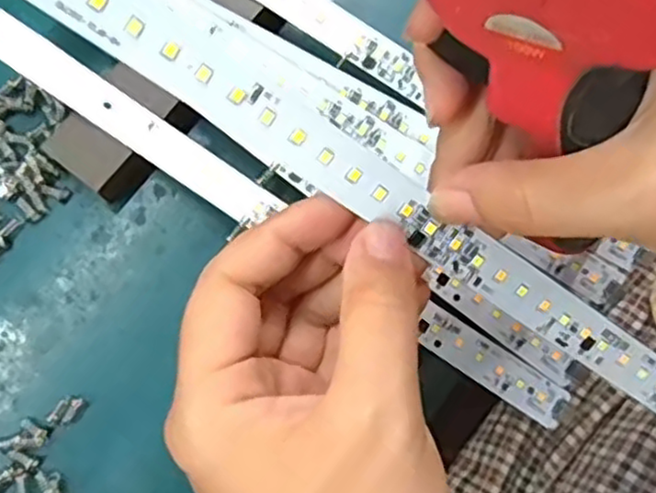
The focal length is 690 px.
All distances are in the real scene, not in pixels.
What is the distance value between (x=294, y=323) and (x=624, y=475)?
0.195 meters

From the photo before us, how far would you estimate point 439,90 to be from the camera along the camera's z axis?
20.1 centimetres

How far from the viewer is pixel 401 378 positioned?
0.574 feet

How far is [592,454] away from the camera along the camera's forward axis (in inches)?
13.72

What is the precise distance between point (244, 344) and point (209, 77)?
7.3 cm

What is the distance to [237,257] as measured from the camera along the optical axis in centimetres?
19.9

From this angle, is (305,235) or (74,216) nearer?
(305,235)

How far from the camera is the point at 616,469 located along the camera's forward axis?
32.8 cm

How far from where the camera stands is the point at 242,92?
18.1cm

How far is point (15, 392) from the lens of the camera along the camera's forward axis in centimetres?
28.6

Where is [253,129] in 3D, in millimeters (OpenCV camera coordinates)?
(-20, -32, 186)

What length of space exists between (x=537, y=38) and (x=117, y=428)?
0.224m

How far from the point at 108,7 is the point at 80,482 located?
0.643 ft

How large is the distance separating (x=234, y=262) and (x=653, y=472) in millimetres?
237

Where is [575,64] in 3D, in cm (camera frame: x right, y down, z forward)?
(5.7, -4.2, 15.6)

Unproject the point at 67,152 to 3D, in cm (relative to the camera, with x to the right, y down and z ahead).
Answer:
(-10.7, -3.9, 28.5)

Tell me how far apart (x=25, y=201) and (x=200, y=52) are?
0.157m

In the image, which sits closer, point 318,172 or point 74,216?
point 318,172

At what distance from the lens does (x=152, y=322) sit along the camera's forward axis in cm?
29.6

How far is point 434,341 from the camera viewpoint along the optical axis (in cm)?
28.7
